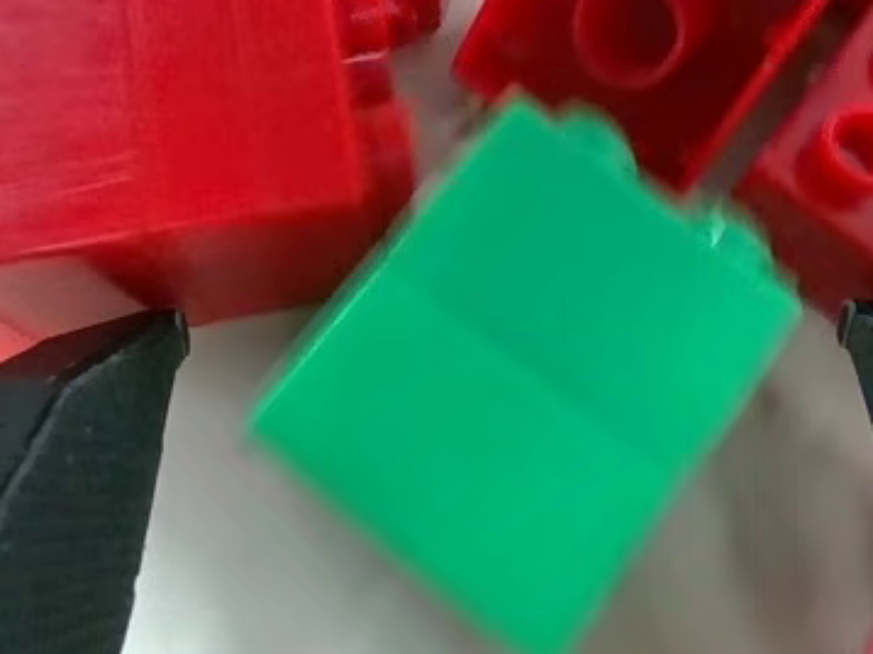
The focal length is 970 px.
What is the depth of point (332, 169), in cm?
8.6
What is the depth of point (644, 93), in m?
0.11
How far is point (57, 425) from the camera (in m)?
0.07
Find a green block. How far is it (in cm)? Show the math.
Pixel: (505, 398)
Edges: (395, 554), (659, 195)
Span in pixels = √((659 − 395)² + (554 − 195)²) = 446 px
Actual span ≈ 4.0 cm
Depth = focal length × actual span / span in pixels = 970 × 4.0 / 446 = 8.7 cm
